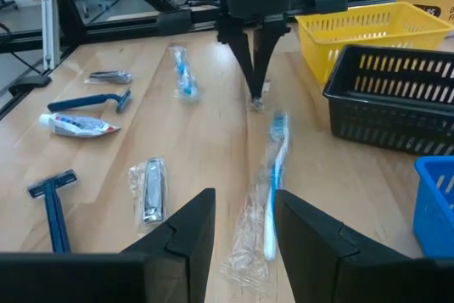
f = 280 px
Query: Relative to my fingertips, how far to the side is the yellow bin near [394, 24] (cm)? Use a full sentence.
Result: Taken left-right from the claw, the yellow bin near [394, 24] is located 23.0 centimeters to the right.
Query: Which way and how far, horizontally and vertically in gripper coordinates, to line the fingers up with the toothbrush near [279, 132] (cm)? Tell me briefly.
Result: Go 4.6 centimeters to the right and 2.4 centimeters down.
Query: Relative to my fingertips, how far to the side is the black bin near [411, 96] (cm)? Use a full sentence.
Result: Taken left-right from the claw, the black bin near [411, 96] is located 19.7 centimeters to the right.
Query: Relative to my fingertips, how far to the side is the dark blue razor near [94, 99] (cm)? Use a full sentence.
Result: Taken left-right from the claw, the dark blue razor near [94, 99] is located 17.9 centimeters to the left.
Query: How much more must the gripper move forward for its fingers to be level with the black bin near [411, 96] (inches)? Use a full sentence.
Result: Moving straight along its axis, the tool tip reaches the level of the black bin near [411, 96] after 8.2 inches.
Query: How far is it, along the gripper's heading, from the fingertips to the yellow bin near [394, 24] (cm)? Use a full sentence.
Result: Projected onto the approach axis, the distance from the fingertips to the yellow bin near [394, 24] comes to 32.8 centimeters.
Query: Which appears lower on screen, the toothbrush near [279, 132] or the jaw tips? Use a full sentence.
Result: The jaw tips are lower in the photo.
